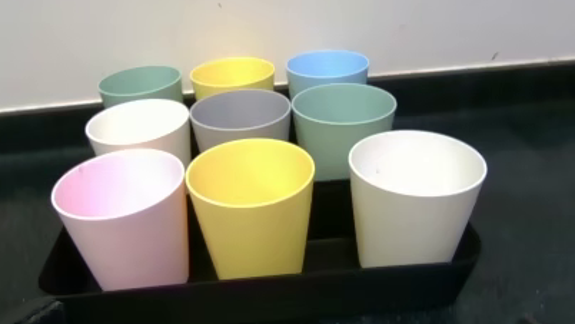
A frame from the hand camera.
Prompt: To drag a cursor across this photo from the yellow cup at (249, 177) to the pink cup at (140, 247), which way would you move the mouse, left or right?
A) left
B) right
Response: A

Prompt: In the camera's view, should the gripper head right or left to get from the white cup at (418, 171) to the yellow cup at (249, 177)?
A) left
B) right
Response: A

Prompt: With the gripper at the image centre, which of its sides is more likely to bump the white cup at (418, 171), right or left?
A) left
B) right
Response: B

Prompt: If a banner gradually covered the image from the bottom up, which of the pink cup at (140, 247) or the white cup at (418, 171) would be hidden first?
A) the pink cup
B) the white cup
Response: A

